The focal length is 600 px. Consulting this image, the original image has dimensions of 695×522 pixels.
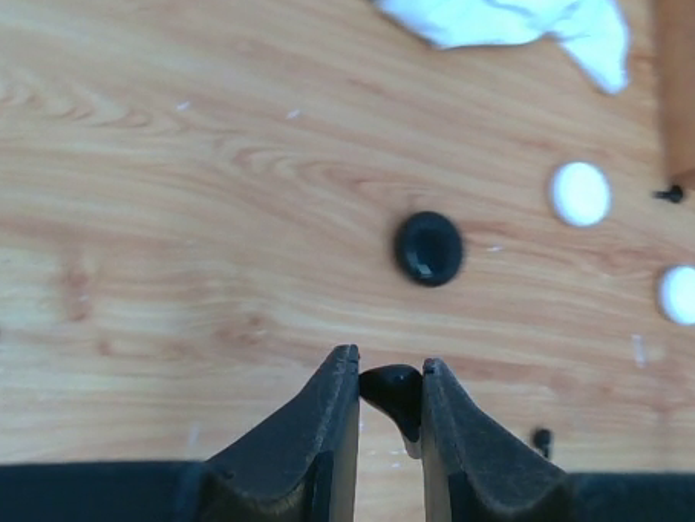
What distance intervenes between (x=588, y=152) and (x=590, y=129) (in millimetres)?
20

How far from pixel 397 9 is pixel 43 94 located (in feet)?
0.718

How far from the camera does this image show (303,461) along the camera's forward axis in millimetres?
81

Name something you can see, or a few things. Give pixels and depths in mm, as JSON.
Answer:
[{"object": "small black earbud", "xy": [397, 395], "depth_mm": 144}, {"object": "table", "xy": [124, 152], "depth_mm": 330}]

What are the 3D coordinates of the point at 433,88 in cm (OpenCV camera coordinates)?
(6.1, -12.1, 42.2)

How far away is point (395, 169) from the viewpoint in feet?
1.302

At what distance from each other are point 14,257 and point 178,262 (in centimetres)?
7.6

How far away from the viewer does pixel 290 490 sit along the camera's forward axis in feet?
0.218

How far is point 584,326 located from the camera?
439 mm

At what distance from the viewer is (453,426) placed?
95 millimetres

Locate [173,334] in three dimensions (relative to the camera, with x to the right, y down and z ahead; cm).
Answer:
(-9.1, 3.9, 32.2)

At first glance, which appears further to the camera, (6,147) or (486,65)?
(486,65)

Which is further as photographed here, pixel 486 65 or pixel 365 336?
pixel 486 65

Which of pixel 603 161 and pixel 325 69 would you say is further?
pixel 603 161

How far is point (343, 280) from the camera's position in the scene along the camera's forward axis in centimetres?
36.7

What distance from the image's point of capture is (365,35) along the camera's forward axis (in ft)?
1.332

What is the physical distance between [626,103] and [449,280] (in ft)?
0.857

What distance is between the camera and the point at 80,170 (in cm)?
32.0
